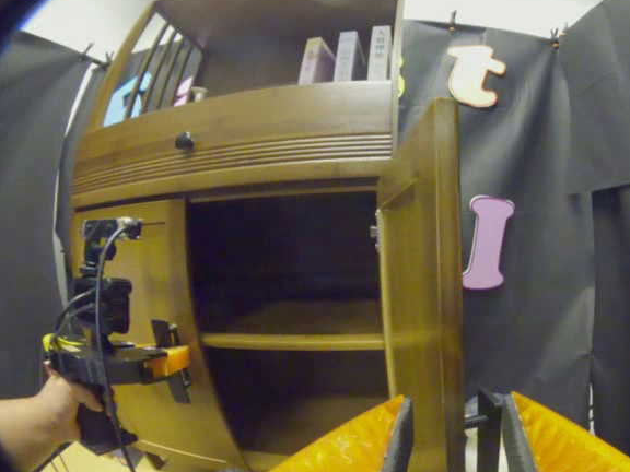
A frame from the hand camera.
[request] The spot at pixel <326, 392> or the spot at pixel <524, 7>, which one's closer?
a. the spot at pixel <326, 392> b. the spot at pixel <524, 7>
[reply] a.
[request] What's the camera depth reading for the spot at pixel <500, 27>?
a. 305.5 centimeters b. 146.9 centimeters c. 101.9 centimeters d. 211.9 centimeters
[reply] c.
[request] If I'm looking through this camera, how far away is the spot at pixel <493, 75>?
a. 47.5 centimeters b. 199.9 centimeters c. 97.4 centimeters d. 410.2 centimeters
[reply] c.
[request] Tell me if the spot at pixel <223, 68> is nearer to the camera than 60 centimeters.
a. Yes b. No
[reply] b.
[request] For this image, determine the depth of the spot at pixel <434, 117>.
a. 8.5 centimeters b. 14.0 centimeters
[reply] b.
